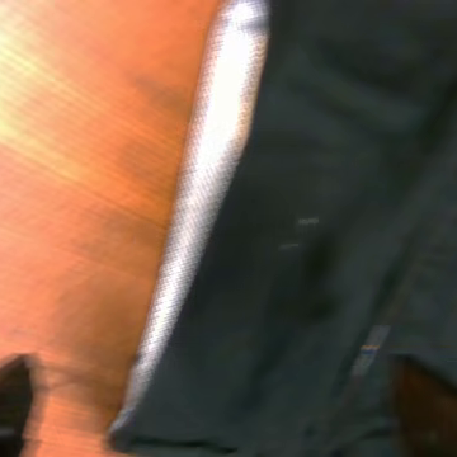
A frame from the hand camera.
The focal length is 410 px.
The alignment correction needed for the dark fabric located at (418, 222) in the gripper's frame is 11.7 centimeters right and 2.9 centimeters down.
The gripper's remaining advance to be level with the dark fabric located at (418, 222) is 14.5 centimeters.
